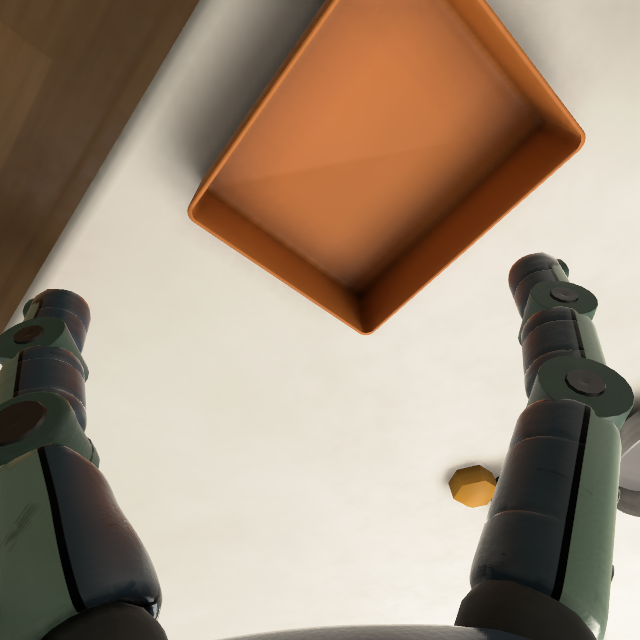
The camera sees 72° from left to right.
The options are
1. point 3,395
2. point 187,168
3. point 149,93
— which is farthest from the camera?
point 187,168

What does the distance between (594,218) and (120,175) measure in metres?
0.36

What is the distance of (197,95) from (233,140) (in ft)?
0.19

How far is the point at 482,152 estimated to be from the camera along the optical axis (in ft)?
1.01

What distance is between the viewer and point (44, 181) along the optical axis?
1032 mm

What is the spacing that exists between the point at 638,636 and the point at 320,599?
0.74m

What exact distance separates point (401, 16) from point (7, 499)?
30.1cm

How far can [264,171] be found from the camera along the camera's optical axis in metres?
0.31

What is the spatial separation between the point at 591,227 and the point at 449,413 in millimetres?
230

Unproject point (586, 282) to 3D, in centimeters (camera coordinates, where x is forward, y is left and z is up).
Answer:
(38.2, -23.3, 3.3)

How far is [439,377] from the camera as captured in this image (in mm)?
443

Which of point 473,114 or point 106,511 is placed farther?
point 473,114

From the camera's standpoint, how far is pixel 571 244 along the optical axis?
0.36 m

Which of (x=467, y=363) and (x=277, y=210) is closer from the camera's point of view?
(x=277, y=210)

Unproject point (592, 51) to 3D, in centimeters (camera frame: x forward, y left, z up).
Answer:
(27.6, -17.3, 17.0)

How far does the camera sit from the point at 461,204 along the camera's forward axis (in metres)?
0.32

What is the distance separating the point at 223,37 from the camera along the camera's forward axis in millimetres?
263

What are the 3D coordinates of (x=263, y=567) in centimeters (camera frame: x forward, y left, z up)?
(66.8, 8.7, -37.9)

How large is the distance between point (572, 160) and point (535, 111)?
0.05 m

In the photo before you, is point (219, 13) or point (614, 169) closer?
point (219, 13)

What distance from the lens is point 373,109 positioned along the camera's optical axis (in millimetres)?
288

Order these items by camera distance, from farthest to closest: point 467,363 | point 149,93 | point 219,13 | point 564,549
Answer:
point 467,363, point 149,93, point 219,13, point 564,549

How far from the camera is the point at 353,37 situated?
263 millimetres
